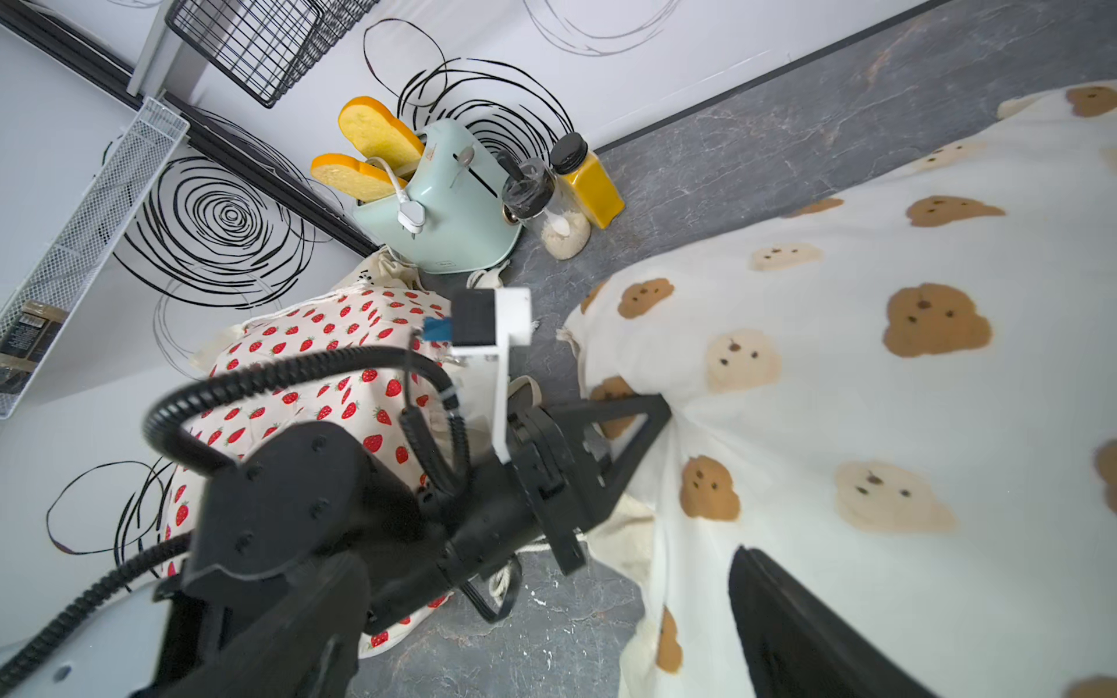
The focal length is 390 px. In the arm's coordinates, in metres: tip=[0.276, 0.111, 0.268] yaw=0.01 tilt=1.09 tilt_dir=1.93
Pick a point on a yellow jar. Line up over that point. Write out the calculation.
Yellow jar: at (576, 163)
Where the gripper would land: (711, 582)
Error right in the image ≈ -0.074 m
Error up in the image ≈ 0.379 m
Image right, in the arm's axes = (cos(yaw), sin(yaw)) = (cos(0.01), sin(0.01)) = (1.000, 0.010)
Image up, in the arm's axes = (-sin(yaw), cos(yaw)) = (-0.010, 1.000)
Move = error right × image right + error up × image up = -0.074 × (1.000, 0.010) + 0.379 × (-0.010, 1.000) = (-0.078, 0.378) m
Target = tip + move = (0.276, 0.111) + (-0.078, 0.378) = (0.198, 0.489) m
Distance to move = √((-0.078)² + 0.378²) = 0.386 m
Lined up before moving (within 0.02 m)? 0.386 ≥ 0.02, so no
